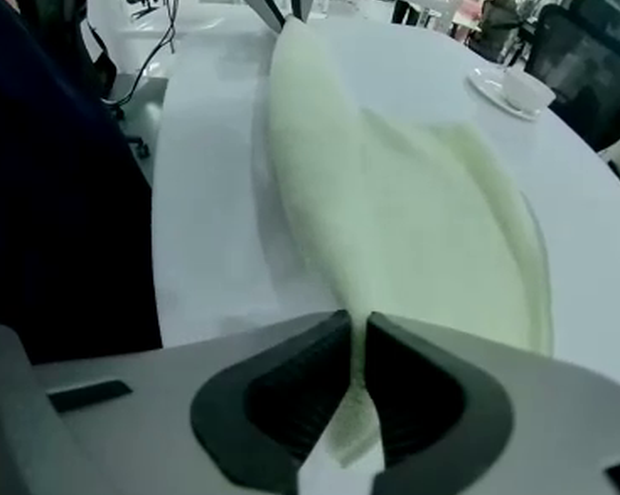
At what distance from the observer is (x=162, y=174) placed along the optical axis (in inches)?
7.81

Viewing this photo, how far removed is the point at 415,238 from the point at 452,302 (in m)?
0.050

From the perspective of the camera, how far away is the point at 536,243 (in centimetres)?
18.0

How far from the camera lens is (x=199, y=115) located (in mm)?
231

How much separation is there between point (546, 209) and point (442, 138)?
0.490ft

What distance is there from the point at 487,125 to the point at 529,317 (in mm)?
265

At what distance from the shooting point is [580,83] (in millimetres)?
490

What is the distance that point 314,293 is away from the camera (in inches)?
6.58

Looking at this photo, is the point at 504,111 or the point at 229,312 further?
the point at 504,111

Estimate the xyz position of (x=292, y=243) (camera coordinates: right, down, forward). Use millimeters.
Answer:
(-12, -3, 181)

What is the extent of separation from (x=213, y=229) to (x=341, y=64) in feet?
0.974

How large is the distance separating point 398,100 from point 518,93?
0.226m

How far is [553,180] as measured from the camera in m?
0.230

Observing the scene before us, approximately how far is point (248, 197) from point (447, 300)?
0.161 metres

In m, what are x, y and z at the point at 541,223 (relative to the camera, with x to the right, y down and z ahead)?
(0.240, -0.014, 0.199)

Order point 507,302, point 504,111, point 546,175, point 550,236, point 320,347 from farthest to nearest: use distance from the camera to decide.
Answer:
1. point 504,111
2. point 546,175
3. point 550,236
4. point 507,302
5. point 320,347

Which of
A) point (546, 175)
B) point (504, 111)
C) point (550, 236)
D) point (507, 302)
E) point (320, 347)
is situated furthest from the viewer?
point (504, 111)

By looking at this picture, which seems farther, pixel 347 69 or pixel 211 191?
pixel 347 69

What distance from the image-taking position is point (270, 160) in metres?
0.212

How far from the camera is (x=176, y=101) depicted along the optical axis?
0.239 metres

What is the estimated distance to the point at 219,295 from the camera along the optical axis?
0.534 feet

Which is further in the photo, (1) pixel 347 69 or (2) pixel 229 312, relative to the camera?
(1) pixel 347 69

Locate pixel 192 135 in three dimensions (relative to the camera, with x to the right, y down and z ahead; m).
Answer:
(-0.114, -0.100, 0.219)
